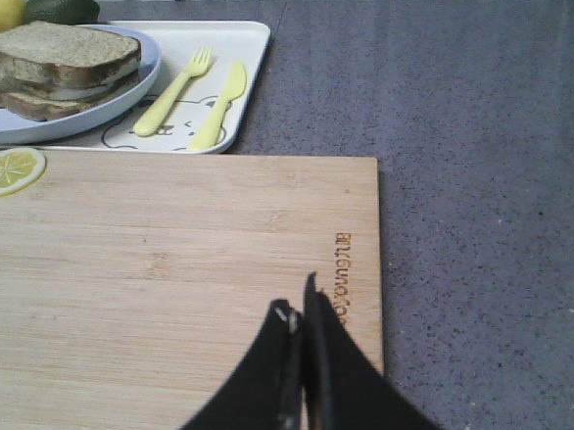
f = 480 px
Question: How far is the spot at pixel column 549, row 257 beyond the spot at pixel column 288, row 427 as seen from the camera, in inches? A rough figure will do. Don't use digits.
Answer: ten inches

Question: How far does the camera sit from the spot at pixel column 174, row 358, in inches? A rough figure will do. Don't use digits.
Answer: eleven inches

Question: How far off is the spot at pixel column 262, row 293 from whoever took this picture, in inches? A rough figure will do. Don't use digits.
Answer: twelve inches

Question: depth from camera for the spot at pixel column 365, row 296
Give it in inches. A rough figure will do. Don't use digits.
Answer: eleven inches

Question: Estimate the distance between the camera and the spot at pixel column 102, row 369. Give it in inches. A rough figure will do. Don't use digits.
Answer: eleven inches

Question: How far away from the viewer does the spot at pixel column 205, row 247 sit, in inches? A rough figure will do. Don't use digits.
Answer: thirteen inches

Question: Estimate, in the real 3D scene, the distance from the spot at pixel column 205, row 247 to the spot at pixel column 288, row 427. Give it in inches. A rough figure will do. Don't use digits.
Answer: ten inches

